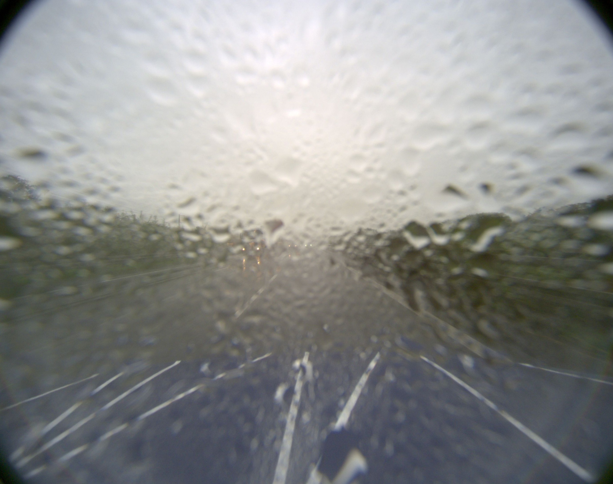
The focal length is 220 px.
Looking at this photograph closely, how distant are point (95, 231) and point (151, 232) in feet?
20.1

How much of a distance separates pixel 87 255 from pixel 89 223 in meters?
7.28

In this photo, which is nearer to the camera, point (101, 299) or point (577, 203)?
point (101, 299)

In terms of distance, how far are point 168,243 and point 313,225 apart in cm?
2856

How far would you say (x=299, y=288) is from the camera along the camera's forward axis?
7.14 metres

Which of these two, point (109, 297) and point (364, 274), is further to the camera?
point (364, 274)

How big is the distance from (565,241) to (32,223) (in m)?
28.2

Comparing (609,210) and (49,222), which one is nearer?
(49,222)

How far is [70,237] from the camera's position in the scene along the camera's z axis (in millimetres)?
15638

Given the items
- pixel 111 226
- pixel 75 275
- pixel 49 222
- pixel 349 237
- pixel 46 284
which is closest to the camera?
pixel 349 237

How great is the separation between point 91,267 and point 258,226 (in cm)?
1842

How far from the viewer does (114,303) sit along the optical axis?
612cm

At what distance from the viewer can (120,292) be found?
7.65 m

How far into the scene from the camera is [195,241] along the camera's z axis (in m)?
33.2

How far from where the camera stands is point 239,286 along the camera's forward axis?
26.7ft

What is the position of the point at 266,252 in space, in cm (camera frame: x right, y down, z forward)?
(-575, 109, 2996)

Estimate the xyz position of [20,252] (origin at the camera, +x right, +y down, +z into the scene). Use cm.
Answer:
(-1685, 48, 1265)

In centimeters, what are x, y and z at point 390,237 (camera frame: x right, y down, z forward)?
(2912, -229, 7605)

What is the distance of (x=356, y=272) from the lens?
37.4 ft

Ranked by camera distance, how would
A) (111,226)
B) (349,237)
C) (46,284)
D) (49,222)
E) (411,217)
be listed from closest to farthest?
(411,217) < (349,237) < (46,284) < (49,222) < (111,226)

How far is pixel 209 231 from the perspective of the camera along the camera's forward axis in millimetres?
44382

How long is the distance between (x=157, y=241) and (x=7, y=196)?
68538mm

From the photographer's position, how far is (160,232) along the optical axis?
2734 cm
